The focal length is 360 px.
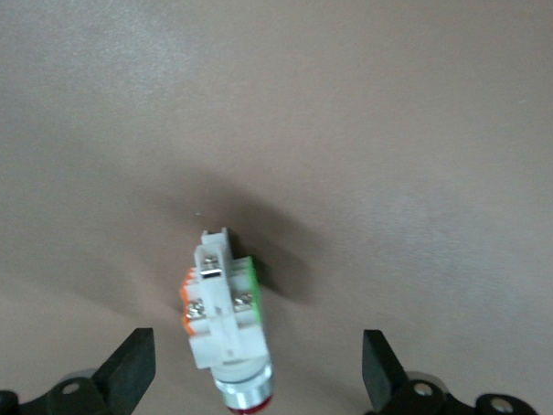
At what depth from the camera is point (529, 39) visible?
0.163 meters

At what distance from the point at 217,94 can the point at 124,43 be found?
43mm

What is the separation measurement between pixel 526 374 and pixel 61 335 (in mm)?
258

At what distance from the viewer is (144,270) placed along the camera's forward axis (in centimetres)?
17.3

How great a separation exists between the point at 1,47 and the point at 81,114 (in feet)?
0.127

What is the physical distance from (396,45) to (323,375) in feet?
0.562

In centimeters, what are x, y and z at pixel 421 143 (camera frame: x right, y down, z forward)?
(7.0, -3.1, 17.0)

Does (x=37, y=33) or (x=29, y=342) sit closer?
(x=37, y=33)

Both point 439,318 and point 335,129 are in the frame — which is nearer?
point 335,129

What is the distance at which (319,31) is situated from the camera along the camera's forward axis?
0.513 ft

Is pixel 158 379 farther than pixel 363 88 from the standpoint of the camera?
Yes

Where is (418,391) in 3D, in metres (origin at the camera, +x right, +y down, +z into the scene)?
(0.041, 0.054, 0.101)

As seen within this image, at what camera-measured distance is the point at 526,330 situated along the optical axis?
196mm

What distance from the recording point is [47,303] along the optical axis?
17.3 cm

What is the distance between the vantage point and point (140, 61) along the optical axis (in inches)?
6.05

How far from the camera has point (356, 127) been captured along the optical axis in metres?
0.166

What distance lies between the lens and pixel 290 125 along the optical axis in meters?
0.164

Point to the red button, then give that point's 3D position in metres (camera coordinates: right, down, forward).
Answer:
(226,329), at (-0.020, 0.049, 0.142)
